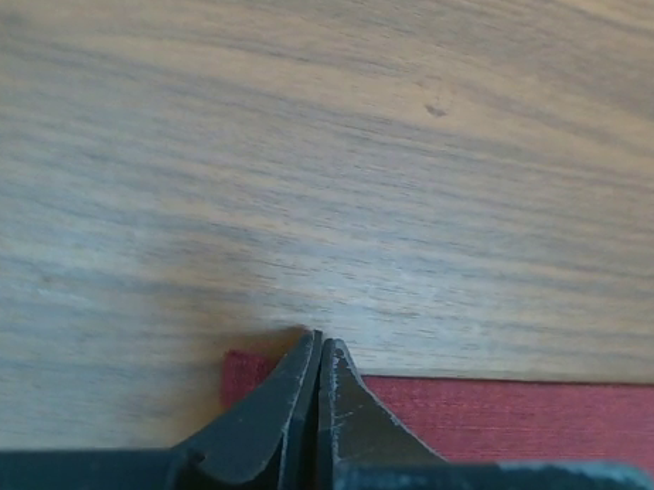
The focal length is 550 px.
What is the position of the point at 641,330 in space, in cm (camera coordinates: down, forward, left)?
(2.8, 17.7, -10.5)

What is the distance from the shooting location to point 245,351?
0.151 metres

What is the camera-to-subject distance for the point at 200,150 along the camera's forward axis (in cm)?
15.2

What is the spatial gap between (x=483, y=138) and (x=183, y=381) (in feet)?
0.370

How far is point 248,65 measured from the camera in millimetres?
156

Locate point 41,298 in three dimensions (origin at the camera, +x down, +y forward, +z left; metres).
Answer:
(0.013, 0.142, 0.072)

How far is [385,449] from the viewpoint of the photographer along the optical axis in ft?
0.249

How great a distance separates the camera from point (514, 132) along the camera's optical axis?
171mm

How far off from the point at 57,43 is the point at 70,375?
0.086 m

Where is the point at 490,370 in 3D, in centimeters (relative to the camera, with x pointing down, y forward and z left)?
(3.8, 16.5, -5.0)

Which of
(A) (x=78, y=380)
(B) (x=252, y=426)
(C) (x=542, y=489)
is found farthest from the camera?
(A) (x=78, y=380)

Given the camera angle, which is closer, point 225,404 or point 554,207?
point 225,404

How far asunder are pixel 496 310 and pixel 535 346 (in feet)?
0.058

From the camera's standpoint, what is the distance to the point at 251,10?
6.16 inches

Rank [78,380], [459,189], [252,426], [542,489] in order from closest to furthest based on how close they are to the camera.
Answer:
[542,489] → [252,426] → [78,380] → [459,189]

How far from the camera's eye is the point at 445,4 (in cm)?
16.9

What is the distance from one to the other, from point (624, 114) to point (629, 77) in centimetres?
1.3

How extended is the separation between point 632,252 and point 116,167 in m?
0.161

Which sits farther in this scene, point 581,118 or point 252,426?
point 581,118

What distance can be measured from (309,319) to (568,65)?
0.383ft

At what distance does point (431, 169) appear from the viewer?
0.540 feet

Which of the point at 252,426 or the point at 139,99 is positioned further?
the point at 139,99

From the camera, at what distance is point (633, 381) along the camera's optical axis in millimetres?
175
